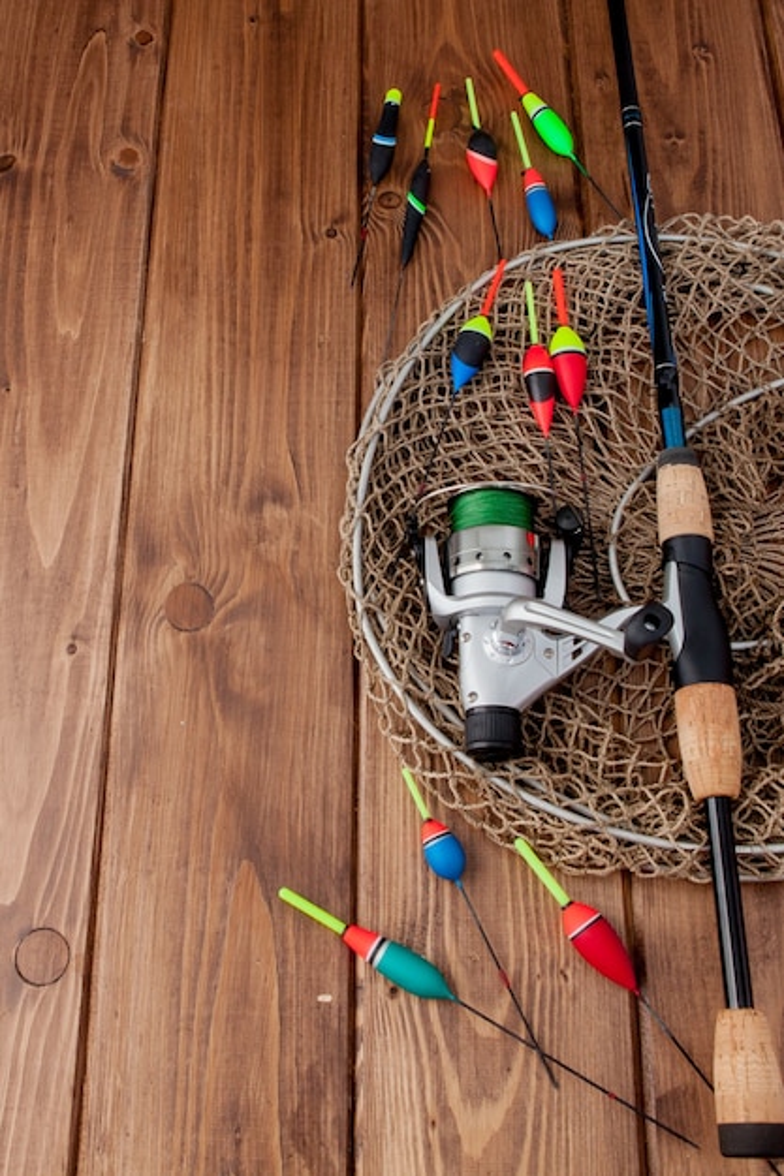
The camera sees the green fishing line on spool at a depth of 0.918 m.
A ruler laid along the green fishing line on spool would read about 0.040 m.
The true length of the cork rod grip seen at (698, 632), not its pixel size, is 0.156 m.
